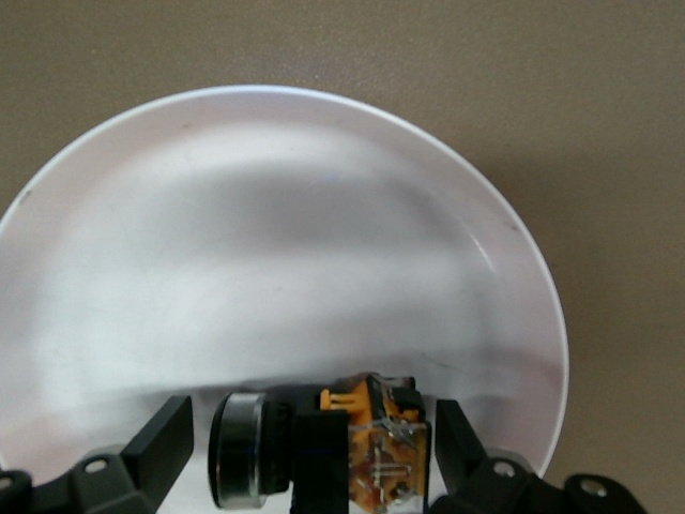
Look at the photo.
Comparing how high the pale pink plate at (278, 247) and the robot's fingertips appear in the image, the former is higher.
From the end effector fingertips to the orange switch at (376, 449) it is 4.5cm.
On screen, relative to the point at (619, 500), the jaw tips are higher.
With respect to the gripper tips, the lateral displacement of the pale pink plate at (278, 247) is 1.1cm left.
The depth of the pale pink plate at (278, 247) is 13.7cm.
